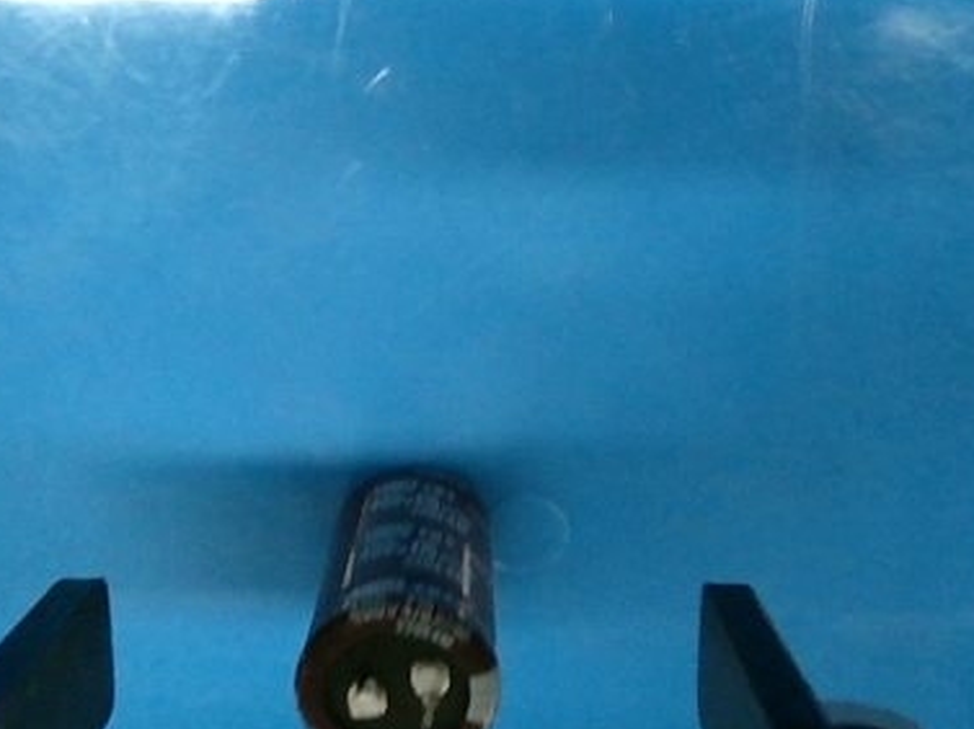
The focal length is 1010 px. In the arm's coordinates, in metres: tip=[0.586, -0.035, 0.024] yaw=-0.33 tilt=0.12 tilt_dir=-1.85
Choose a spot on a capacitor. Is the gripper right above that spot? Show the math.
Capacitor: pixel (399, 668)
Spot straight below the gripper: (405, 643)
Offset right in the image ≈ 0.001 m
Offset up in the image ≈ 0.008 m, ignoring height (the point only appears below the landing spot because of the viewpoint)
Image right, in the arm's axes = (cos(yaw), sin(yaw)) = (cos(-0.33), sin(-0.33)) = (0.946, -0.324)
Image up, in the arm's axes = (-sin(yaw), cos(yaw)) = (0.324, 0.946)
Move = offset right × image right + offset up × image up = 0.001 × (0.946, -0.324) + 0.008 × (0.324, 0.946) = (0.004, 0.007) m
Target = tip + move = (0.586, -0.035) + (0.004, 0.007) = (0.590, -0.028) m
Length of the move = √(0.004² + 0.007²) = 0.008 m
Lined up (within 0.02 m)? 0.008 < 0.02, so yes
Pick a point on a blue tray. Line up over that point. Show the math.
Blue tray: pixel (187, 109)
Spot straight below the gripper: (405, 643)
Offset right in the image ≈ -0.036 m
Offset up in the image ≈ 0.086 m
Image right, in the arm's axes = (cos(yaw), sin(yaw)) = (cos(-0.33), sin(-0.33)) = (0.946, -0.324)
Image up, in the arm's axes = (-sin(yaw), cos(yaw)) = (0.324, 0.946)
Move = offset right × image right + offset up × image up = -0.036 × (0.946, -0.324) + 0.086 × (0.324, 0.946) = (-0.006, 0.093) m
Target = tip + move = (0.586, -0.035) + (-0.006, 0.093) = (0.580, 0.058) m
Length of the move = √((-0.006)² + 0.093²) = 0.093 m
Lined up before the move (within 0.02 m)? 0.093 ≥ 0.02, so no
